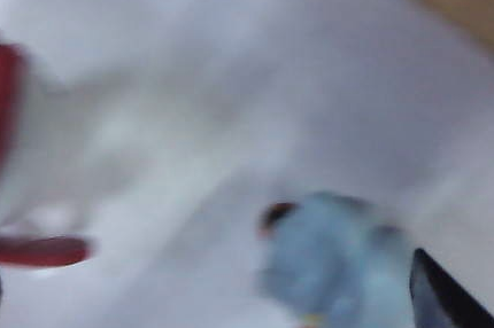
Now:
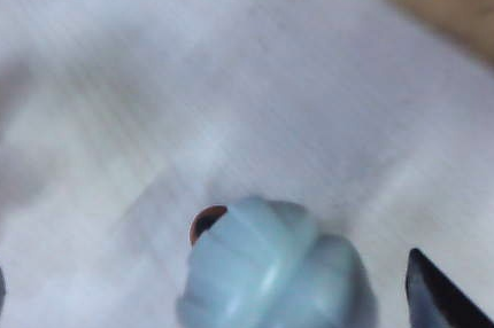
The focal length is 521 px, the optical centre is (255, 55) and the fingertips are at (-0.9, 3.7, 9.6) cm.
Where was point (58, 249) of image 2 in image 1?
[143, 233]
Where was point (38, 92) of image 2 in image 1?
[132, 97]
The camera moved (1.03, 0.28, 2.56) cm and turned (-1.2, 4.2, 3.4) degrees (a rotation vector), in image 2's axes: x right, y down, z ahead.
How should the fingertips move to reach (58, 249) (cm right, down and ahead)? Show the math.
Same point in image 1: (143, 233)
Lens distortion: small
With the camera's turn undone = (143, 233) rotated by (1.2, -4.2, -3.4) degrees = (114, 231)
Parallax in x = 114 - 58 = 56 px
Pixels from centre = 114 - 255 = -141 px
Depth = (focal length * move right - pixels from centre * move ahead) / parallax = (521 * 1.03 - (-141) * 2.56) / 56 = (536.63 - (-360.96)) / 56 = 897.59 / 56 = 16.0 cm
Right of the camera = (x - centre x) * depth / focal length = (58 - 255) * 16.0 / 521 = -6.0 cm
Down from the camera = (y - centre y) * depth / focal length = (249 - 55) * 16.0 / 521 = 6.0 cm
From the fingertips = (right, down, depth) - fingertips = (-6.0, 6.0, 16.0) - (-0.9, 3.7, 9.6) = (-5.1, 2.3, 6.4) cm
Is that point where the fingertips would close? no
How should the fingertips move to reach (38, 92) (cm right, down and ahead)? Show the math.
Same point in image 1: (132, 97)
Lens distortion: small
With the camera's turn undone = (132, 97) rotated by (1.2, -4.2, -3.4) degrees = (94, 95)
Parallax in x = 94 - 38 = 56 px
Pixels from centre = 94 - 255 = -161 px
Depth = (focal length * move right - pixels from centre * move ahead) / parallax = (521 * 1.03 - (-161) * 2.56) / 56 = (536.63 - (-412.16)) / 56 = 948.79 / 56 = 16.9 cm
Right of the camera = (x - centre x) * depth / focal length = (38 - 255) * 16.9 / 521 = -7.0 cm
Down from the camera = (y - centre y) * depth / focal length = (92 - 55) * 16.9 / 521 = 1.2 cm
From the fingertips = (right, down, depth) - fingertips = (-7.0, 1.2, 16.9) - (-0.9, 3.7, 9.6) = (-6.1, -2.5, 7.3) cm
Is that point where the fingertips would close? no
